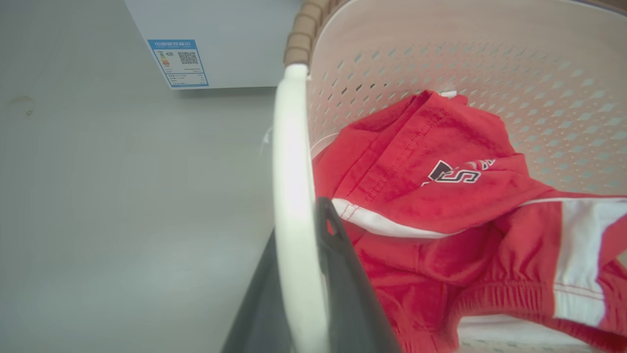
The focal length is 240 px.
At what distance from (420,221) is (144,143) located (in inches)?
18.26

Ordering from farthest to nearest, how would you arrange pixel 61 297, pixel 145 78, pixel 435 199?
pixel 145 78 > pixel 61 297 > pixel 435 199

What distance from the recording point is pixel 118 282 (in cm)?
35.5

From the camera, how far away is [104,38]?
0.45 metres

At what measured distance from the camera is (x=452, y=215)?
0.17m

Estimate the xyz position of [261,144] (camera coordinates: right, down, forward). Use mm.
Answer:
(-102, -86, 461)

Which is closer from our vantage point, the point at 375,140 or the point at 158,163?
the point at 375,140

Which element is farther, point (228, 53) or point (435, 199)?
point (228, 53)

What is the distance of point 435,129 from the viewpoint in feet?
0.65

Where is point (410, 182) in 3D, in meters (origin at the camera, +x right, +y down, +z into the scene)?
(0.078, -0.005, 0.191)

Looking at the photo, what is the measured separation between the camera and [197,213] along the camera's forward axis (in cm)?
40.6

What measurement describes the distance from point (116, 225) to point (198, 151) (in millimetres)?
177

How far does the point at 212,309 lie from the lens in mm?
326

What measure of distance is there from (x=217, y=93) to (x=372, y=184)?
0.42 m

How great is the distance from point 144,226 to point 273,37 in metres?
0.37

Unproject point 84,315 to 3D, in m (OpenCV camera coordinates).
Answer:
(-0.319, 0.175, 0.312)

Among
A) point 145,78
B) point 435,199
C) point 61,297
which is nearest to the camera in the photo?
point 435,199

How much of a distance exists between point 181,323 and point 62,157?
0.35 metres

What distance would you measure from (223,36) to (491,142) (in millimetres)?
356

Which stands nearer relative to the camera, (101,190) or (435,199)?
(435,199)

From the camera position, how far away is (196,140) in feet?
1.44

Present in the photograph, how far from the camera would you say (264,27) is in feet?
1.17

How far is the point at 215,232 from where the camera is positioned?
1.326ft
